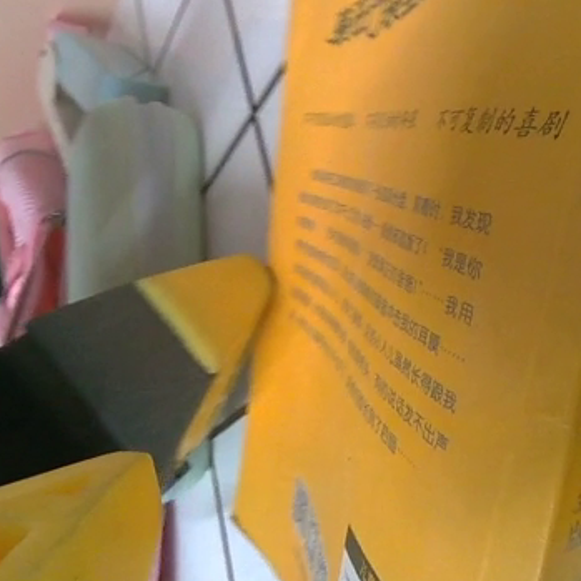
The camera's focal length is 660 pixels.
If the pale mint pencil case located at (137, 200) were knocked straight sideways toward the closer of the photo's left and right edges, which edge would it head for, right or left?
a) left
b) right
a
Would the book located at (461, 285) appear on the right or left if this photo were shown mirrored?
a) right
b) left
b
